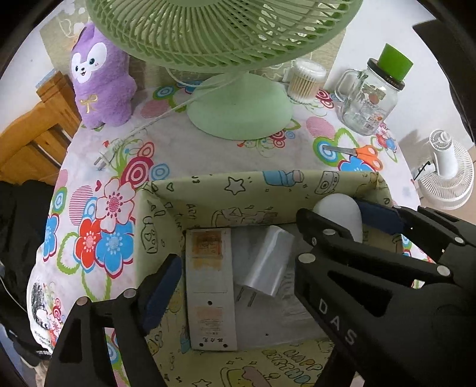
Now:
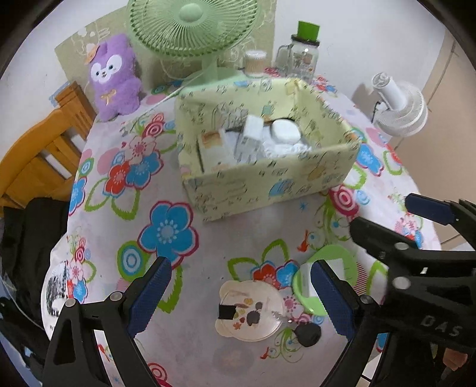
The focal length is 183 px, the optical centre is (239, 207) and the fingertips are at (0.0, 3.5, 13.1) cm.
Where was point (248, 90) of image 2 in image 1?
[291, 190]
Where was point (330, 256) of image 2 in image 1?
out of view
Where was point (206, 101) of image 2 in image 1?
[198, 204]
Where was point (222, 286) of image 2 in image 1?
out of view
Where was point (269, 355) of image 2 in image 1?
out of view
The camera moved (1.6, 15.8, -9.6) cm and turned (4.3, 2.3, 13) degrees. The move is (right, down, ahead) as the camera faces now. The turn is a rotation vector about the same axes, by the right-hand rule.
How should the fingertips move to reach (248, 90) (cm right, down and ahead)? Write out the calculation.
Match in image 1: (291, 190)
Lens distortion: too large to triangulate
Depth by eye ≈ 22.1 cm
Right of the camera ≈ 1.3 cm
Down from the camera ≈ -16.7 cm
From the fingertips = (right, down, depth) − fingertips = (1.3, -16.7, 22.1) − (0.0, 3.5, 13.1) = (1.3, -20.2, 9.0) cm
Is that point where the fingertips would close? no
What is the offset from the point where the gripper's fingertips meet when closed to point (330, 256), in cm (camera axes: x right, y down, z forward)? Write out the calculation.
Match in image 1: out of view, so can't triangulate
Depth by eye ≈ 20.3 cm
Right of the camera ≈ 11.4 cm
Down from the camera ≈ 6.1 cm
From the fingertips = (right, down, depth) − fingertips = (11.4, 6.1, 20.3) − (0.0, 3.5, 13.1) = (11.4, 2.6, 7.2) cm
Is that point where the fingertips would close? no
